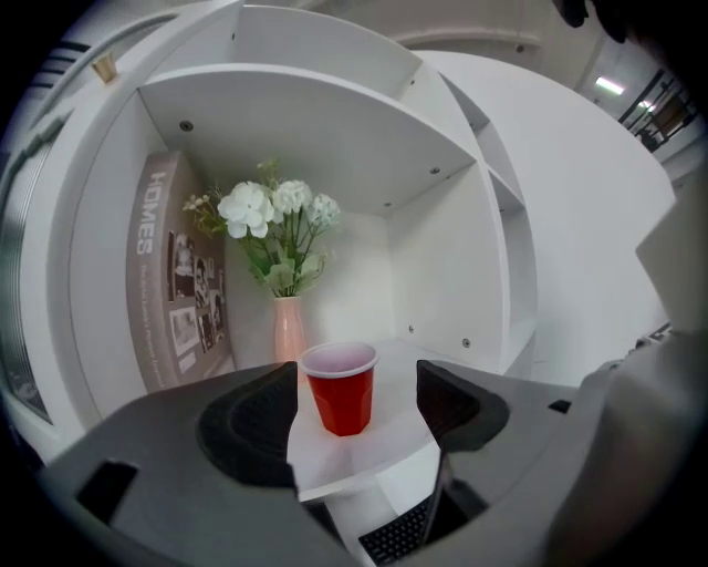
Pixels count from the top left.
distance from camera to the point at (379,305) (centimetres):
37.3
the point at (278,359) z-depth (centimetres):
22.0
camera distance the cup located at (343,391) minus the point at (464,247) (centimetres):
-11.2
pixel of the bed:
Not found.
